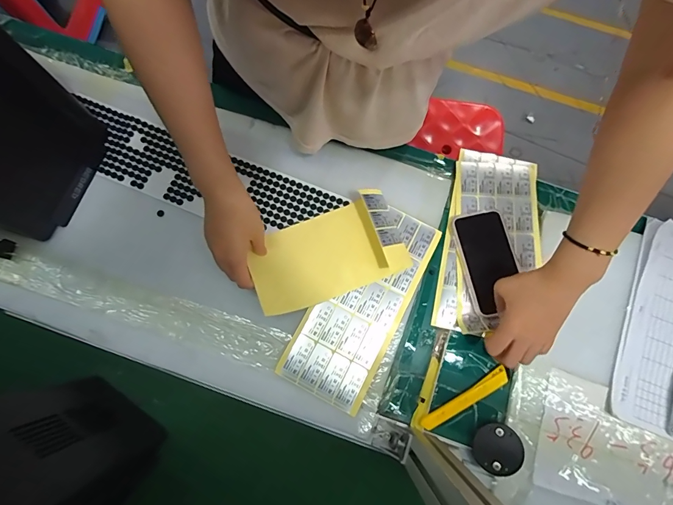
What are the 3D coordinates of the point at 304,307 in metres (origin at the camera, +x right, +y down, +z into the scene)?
(-0.044, 0.075, 0.497)

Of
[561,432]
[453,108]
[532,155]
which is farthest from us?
[532,155]

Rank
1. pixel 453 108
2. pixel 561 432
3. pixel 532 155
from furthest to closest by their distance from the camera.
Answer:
1. pixel 532 155
2. pixel 453 108
3. pixel 561 432

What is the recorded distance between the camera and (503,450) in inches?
17.85

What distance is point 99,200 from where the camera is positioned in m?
0.536

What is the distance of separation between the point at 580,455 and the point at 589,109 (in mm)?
1480

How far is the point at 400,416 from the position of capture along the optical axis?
0.484 metres

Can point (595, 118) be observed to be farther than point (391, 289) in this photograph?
Yes

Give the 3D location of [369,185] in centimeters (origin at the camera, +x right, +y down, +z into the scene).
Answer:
(4.9, -10.0, 54.4)

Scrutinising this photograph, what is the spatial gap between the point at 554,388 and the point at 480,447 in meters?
0.129

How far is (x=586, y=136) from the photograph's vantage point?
141.8 centimetres

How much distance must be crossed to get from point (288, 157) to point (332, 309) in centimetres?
24.2

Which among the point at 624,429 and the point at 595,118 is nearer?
the point at 624,429

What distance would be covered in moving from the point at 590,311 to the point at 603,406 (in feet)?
0.405

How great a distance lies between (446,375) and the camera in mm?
491

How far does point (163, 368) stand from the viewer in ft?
1.572

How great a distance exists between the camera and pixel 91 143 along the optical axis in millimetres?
585

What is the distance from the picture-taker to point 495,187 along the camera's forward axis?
0.551m

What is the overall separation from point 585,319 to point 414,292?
24.2 centimetres

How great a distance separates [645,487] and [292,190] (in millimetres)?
607

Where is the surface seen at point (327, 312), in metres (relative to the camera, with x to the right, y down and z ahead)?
(-0.013, 0.083, 0.499)

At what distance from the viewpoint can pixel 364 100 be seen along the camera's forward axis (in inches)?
16.29
